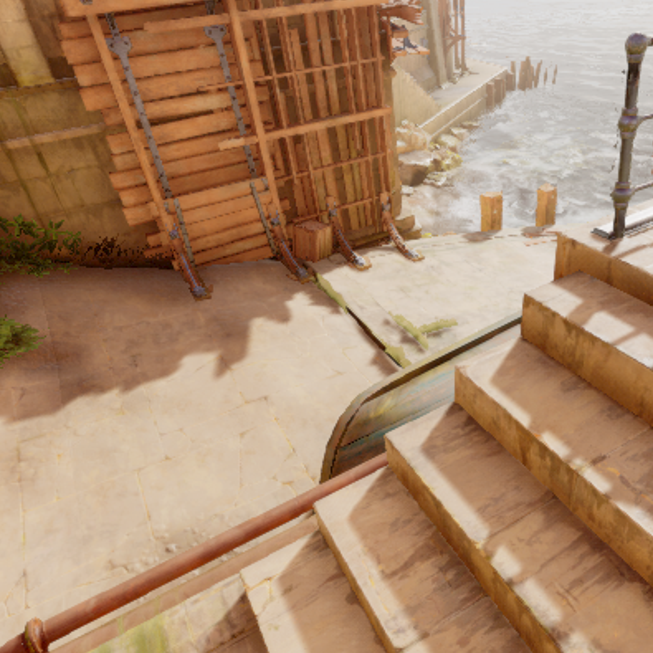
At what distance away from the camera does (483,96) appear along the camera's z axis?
3017 cm

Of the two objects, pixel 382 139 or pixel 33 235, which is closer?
pixel 33 235

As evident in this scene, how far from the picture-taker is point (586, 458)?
2.15m

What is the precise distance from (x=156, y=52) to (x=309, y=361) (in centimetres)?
551

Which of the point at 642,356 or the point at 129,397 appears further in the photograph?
the point at 129,397

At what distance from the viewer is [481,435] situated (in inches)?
106

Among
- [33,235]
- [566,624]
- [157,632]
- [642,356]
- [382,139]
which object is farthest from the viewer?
[382,139]

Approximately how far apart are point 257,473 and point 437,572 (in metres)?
4.03

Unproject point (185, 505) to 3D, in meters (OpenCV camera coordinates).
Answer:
(-1.46, 1.93, 5.90)

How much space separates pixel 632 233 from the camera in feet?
9.29

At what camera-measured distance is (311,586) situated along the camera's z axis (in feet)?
8.83

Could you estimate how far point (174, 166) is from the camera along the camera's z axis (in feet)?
32.5

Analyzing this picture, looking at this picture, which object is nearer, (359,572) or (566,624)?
(566,624)

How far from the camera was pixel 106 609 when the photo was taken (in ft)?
13.2

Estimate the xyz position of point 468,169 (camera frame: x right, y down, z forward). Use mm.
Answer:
(6403, -6935, 23043)

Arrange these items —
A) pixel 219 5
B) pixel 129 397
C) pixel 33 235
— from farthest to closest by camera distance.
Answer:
pixel 33 235, pixel 219 5, pixel 129 397

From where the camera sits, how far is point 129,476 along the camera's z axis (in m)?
6.30

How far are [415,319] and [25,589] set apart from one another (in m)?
6.16

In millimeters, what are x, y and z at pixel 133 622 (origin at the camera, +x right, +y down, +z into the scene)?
(-1265, 1993, 3707)

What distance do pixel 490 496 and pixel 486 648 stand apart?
63 centimetres

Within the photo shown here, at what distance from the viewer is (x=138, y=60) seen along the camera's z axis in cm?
900

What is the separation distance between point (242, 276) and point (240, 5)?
4.45 meters

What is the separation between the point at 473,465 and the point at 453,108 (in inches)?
1080
